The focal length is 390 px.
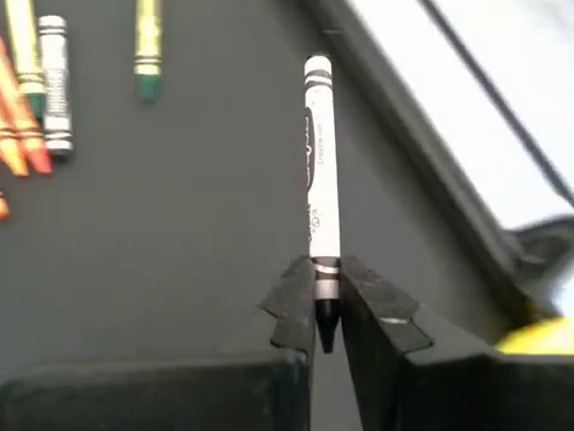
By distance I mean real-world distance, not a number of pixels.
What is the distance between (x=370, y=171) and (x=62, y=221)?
175mm

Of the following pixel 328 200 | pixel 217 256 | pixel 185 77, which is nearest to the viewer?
pixel 328 200

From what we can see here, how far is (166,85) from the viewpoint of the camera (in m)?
0.23

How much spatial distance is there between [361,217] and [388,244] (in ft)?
0.08

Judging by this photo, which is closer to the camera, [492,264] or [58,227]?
[58,227]

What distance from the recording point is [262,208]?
223mm

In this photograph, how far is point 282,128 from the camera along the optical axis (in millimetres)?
240

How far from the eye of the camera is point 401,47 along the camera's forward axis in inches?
11.51

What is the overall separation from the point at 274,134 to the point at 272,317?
6.99 inches

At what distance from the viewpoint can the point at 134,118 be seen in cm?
21.5

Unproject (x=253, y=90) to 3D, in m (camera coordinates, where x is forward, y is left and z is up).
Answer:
(0.241, 0.021, 0.077)

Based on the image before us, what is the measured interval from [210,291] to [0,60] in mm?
158

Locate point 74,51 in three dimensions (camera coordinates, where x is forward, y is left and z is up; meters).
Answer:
(0.216, 0.117, 0.090)

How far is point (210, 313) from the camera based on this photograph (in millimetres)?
200

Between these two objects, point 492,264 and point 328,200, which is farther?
point 492,264

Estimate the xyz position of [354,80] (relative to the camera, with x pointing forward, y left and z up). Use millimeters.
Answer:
(263, -46, 90)

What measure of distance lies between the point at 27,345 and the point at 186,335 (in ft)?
0.23

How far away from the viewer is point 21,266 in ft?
0.60

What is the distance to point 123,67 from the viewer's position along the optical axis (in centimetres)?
22.1

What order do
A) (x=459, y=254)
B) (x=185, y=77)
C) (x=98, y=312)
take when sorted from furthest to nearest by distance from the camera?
(x=459, y=254) > (x=185, y=77) > (x=98, y=312)

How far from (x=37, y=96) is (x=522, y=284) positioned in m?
0.29

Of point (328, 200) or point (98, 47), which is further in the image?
point (98, 47)

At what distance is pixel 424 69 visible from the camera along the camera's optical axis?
296mm
